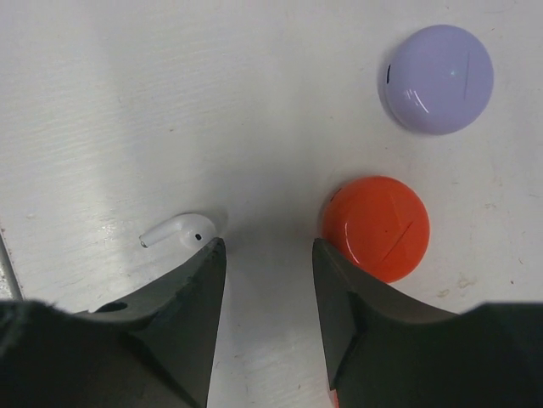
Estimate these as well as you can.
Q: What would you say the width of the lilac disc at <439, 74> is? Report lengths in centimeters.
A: ~4.9 centimeters.
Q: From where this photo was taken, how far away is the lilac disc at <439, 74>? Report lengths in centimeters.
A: ~14.5 centimeters.
